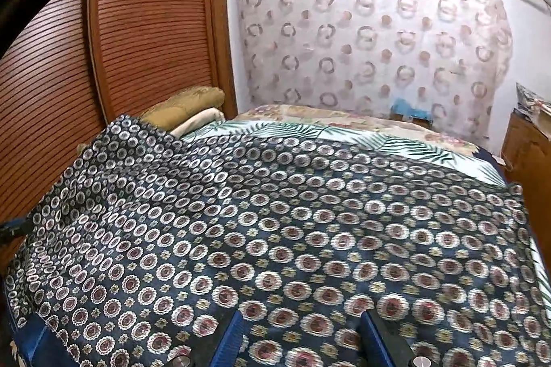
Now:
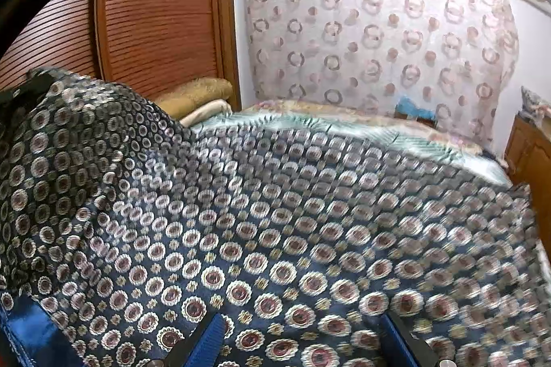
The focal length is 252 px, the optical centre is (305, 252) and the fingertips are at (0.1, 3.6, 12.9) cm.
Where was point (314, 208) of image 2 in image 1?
[301, 216]
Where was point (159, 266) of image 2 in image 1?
[152, 275]
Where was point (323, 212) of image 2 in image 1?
[309, 220]
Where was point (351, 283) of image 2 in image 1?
[335, 289]
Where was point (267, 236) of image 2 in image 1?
[254, 246]
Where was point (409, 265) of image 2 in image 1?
[394, 269]
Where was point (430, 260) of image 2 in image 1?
[416, 265]
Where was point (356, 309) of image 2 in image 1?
[340, 310]
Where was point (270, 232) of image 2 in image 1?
[257, 242]
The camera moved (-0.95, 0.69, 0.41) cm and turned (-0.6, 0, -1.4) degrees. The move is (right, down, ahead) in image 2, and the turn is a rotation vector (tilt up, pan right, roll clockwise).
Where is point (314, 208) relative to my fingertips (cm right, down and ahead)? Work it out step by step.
Same point in image 1: (301, 216)
Lens distortion: too large to triangulate
Depth ≈ 21.0 cm
Right of the camera = (x − centre x) × depth ÷ focal length = (314 − 305) × 21.0 ÷ 252 = 0.8 cm
Down from the camera = (y − centre y) × depth ÷ focal length = (208 − 252) × 21.0 ÷ 252 = -3.7 cm
From the fingertips = (right, down, depth) − fingertips = (0.8, -3.7, 21.0) − (0.1, 3.6, 12.9) = (0.7, -7.3, 8.1) cm
Between the fingers? no
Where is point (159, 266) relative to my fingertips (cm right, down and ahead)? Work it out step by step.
Same point in image 1: (152, 275)
Lens distortion: too large to triangulate
Depth ≈ 16.4 cm
Right of the camera ≈ -10.8 cm
Down from the camera ≈ 1.0 cm
From the fingertips = (right, down, depth) − fingertips = (-10.8, 1.0, 16.4) − (0.1, 3.6, 12.9) = (-10.9, -2.6, 3.5) cm
Between the fingers? no
